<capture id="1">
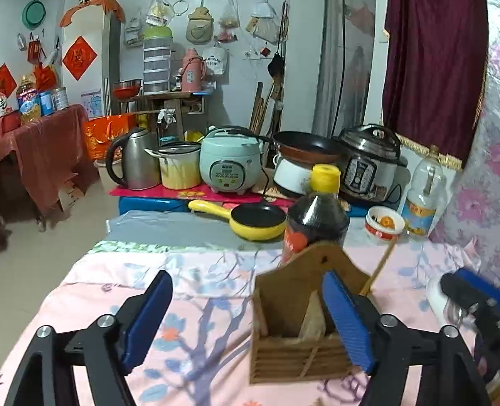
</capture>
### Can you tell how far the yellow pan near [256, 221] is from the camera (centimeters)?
61.0

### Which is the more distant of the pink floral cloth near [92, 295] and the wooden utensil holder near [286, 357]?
pink floral cloth

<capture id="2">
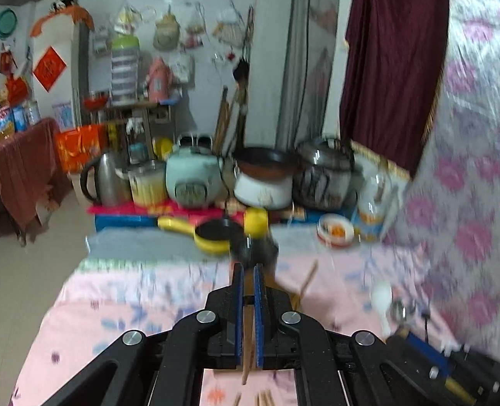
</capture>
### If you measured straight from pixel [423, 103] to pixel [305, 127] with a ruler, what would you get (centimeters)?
171.4

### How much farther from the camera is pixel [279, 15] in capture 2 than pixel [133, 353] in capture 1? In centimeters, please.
154.7

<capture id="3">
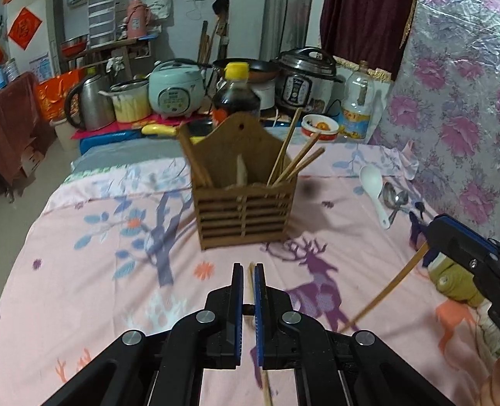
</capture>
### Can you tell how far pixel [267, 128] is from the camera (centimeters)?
80.2

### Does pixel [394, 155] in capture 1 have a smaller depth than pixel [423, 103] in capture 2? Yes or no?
No.

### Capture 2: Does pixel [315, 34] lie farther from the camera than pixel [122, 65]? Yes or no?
Yes.

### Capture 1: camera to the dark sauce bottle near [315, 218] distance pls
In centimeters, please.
24.8

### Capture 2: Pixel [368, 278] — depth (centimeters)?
57.3

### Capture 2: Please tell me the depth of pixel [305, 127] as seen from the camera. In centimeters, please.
214.9

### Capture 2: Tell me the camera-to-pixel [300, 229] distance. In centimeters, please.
81.3

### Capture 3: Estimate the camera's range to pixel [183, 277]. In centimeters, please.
32.7

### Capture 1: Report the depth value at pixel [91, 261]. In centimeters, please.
43.7

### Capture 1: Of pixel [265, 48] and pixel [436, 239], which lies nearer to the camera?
pixel [436, 239]

